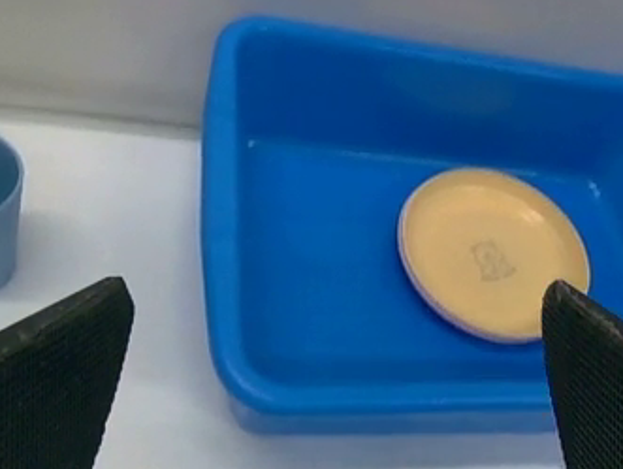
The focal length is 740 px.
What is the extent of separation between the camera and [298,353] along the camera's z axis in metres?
0.654

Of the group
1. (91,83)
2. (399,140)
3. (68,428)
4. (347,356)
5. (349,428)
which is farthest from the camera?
(399,140)

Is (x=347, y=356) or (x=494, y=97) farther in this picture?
(x=494, y=97)

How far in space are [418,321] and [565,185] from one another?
290 mm

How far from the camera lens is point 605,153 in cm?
84.0

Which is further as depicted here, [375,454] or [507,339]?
[507,339]

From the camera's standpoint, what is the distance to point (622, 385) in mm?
101

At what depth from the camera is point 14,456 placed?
0.104m

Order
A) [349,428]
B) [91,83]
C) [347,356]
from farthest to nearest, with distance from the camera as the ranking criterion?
[91,83]
[347,356]
[349,428]

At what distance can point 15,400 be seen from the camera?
10.5cm

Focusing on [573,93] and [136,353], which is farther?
[573,93]

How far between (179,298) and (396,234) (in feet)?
0.753

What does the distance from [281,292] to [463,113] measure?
0.276 metres

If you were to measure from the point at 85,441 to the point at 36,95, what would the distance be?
680mm

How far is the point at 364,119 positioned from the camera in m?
0.766

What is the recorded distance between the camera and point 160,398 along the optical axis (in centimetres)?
60.7

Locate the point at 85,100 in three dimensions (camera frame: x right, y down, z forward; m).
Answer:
(-0.226, -0.135, 0.756)

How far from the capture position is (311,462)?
0.607 metres

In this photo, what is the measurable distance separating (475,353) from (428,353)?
1.92 inches

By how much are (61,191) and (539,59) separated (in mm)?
492

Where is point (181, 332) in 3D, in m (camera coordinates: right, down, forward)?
(-0.110, 0.083, 0.644)

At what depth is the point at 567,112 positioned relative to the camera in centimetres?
78.5

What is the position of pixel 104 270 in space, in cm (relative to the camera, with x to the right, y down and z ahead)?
(-17.9, 3.1, 65.8)
